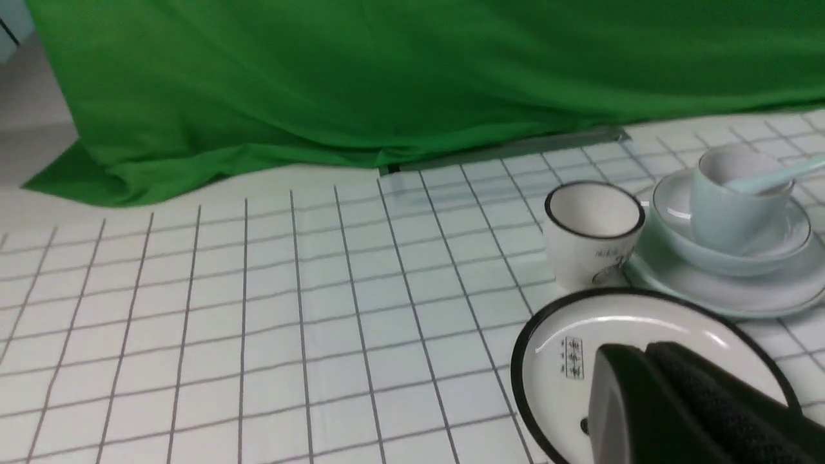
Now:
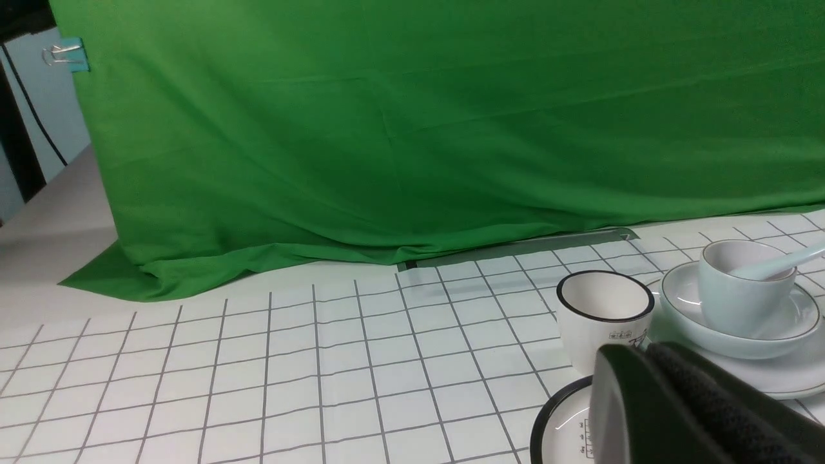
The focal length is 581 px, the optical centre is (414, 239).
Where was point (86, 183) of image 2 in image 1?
[37, 74]
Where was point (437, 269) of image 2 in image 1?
[420, 174]
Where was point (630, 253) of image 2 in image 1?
[621, 156]
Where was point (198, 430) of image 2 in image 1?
[176, 348]
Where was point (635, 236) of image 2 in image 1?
[628, 137]
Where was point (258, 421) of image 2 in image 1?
[237, 339]
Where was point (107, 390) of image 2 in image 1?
[80, 306]
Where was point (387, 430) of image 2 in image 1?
[368, 348]
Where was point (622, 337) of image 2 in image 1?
[609, 255]
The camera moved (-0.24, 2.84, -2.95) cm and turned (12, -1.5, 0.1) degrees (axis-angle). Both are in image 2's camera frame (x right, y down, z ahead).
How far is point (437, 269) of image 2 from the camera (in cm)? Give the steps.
In image 1: (420, 174)
Lens distortion: small
Corrected for the turn = (420, 174) rotated by (-12, 1.5, -0.1) degrees = (435, 296)
Parallax in y = 296 - 269 = 27 px
Pixels from centre = 296 - 239 = 57 px
Depth = (focal length * move down - pixels from centre * move ahead) / parallax = (581 * 2.84 - 57 * (-2.95)) / 27 = (1650.04 - (-168.15)) / 27 = 1818.19 / 27 = 67.3 cm
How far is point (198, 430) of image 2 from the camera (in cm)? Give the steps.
In image 1: (176, 348)
Lens distortion: small
Corrected for the turn = (176, 348) rotated by (-12, 1.5, -0.1) degrees = (179, 480)
Parallax in y = 480 - 430 = 50 px
Pixels from centre = 480 - 239 = 241 px
Depth = (focal length * move down - pixels from centre * move ahead) / parallax = (581 * 2.84 - 241 * (-2.95)) / 50 = (1650.04 - (-710.95)) / 50 = 2360.99 / 50 = 47.2 cm
